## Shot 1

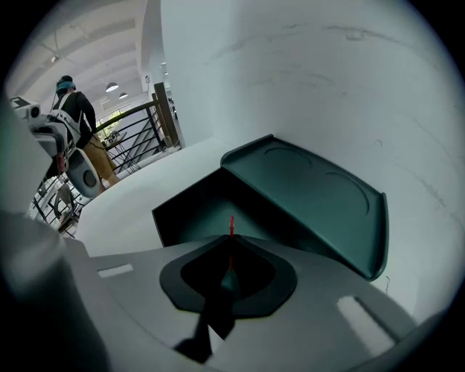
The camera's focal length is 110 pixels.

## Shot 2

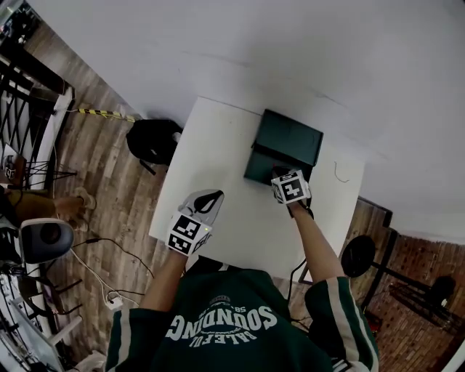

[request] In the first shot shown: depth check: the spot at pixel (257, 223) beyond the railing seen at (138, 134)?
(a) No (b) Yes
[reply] (a) No
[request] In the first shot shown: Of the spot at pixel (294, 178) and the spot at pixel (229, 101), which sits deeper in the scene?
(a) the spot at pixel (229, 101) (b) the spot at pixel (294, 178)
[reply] (a) the spot at pixel (229, 101)
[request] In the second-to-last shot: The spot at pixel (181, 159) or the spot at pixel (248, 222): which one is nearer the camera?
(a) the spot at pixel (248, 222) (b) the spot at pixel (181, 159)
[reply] (a) the spot at pixel (248, 222)
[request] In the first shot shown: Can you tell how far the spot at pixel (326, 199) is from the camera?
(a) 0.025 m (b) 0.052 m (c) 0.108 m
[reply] (c) 0.108 m
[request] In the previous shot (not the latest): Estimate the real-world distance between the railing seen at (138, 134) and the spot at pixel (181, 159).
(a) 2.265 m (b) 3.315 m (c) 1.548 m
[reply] (a) 2.265 m
